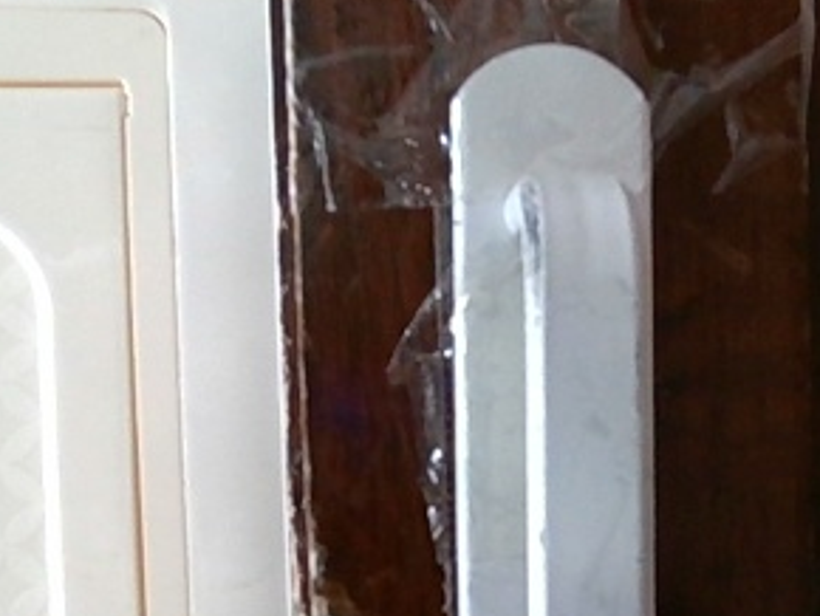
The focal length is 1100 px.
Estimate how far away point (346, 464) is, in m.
0.170
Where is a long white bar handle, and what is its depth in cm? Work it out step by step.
Pixel: (555, 555)
Edges: (455, 556), (650, 554)
Span in pixels = sqrt((650 - 455)^2 + (556 - 554)^2) = 195 px
Real span ≈ 2.7 cm
Depth = focal length * real span / span in pixels = 1100 * 2.7 / 195 = 15.2 cm
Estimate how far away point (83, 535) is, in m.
0.292
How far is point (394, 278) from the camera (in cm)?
16.7
